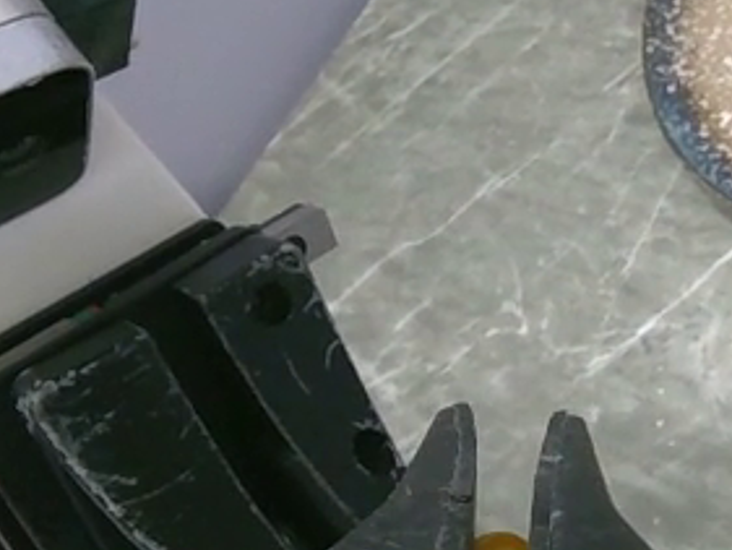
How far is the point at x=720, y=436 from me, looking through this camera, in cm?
42.9 centimetres from the camera.
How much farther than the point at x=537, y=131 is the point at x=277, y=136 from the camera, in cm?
I'd say 13.7 centimetres.
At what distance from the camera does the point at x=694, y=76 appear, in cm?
49.8 centimetres from the camera.
